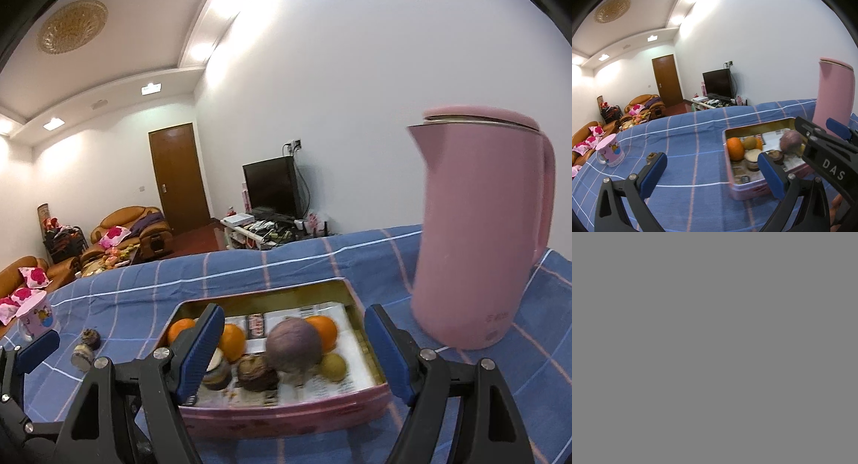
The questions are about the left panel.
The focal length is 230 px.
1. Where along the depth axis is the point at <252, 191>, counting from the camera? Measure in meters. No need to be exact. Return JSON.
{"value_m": 2.09}
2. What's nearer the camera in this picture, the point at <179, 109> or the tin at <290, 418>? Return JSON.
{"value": "tin at <290, 418>"}
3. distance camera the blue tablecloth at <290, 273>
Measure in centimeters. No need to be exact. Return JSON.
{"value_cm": 29}
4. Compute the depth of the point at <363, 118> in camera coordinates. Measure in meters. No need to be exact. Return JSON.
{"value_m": 1.07}
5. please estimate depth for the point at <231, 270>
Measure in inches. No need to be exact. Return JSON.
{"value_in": 12}
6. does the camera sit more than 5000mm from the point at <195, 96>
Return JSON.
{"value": false}
